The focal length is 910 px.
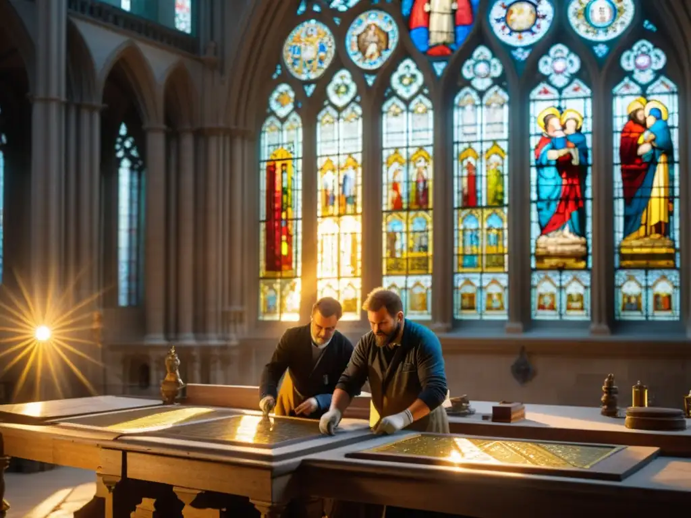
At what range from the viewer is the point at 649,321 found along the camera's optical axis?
1076 centimetres

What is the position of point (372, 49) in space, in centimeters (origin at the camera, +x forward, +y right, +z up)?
(1232, 36, 283)

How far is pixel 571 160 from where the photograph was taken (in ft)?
36.7

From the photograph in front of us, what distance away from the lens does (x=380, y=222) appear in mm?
12031

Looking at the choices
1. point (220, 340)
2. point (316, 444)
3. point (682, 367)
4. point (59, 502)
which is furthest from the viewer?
point (220, 340)

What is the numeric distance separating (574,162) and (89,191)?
19.3 feet

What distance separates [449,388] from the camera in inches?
435

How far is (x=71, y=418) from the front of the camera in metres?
5.36

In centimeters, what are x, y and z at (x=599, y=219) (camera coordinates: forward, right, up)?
(1091, 304, 47)

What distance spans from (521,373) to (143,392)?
4.84 m

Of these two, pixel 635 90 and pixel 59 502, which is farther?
pixel 635 90

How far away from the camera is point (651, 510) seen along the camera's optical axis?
3.16 metres

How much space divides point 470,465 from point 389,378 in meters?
1.14

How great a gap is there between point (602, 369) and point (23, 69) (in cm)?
839

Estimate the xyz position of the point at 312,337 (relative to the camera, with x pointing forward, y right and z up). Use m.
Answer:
(5.39, -0.19, -0.46)

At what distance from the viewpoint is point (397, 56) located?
12.1 meters

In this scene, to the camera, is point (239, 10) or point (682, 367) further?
point (239, 10)

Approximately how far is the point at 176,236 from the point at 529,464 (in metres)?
9.42

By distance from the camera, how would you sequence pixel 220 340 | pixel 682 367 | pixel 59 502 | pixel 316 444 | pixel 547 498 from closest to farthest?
pixel 547 498 → pixel 316 444 → pixel 59 502 → pixel 682 367 → pixel 220 340

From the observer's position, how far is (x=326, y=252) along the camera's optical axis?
12.4 meters

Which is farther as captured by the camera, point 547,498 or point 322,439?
point 322,439

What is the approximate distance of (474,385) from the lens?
36.5 ft

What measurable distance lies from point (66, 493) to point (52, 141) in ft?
13.2
